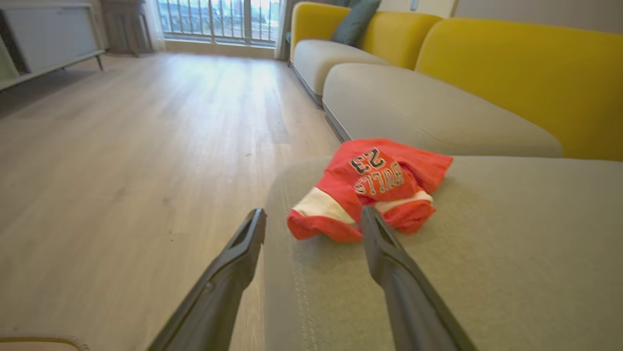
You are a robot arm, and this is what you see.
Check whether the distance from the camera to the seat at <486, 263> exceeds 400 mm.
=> no
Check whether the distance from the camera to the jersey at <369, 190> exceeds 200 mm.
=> yes
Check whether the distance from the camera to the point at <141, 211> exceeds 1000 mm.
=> no
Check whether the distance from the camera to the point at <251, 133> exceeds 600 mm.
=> yes
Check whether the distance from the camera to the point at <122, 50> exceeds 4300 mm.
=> no
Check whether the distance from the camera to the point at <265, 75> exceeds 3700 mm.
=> no
